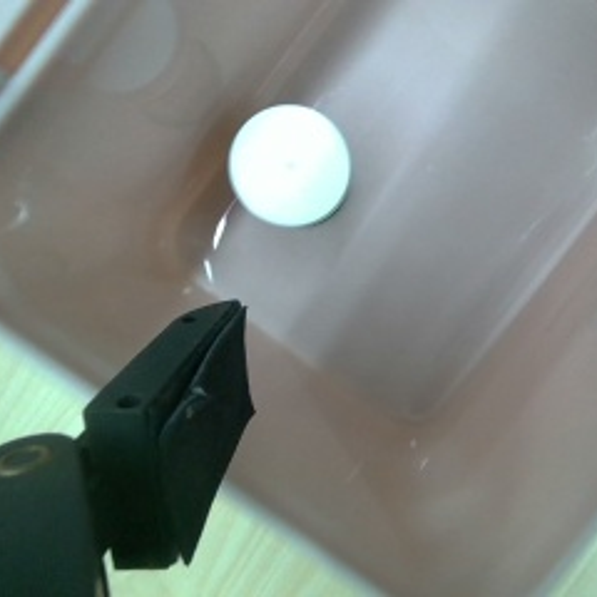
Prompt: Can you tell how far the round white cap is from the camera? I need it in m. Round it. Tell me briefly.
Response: Roughly 0.18 metres.

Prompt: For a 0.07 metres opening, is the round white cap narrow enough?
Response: yes

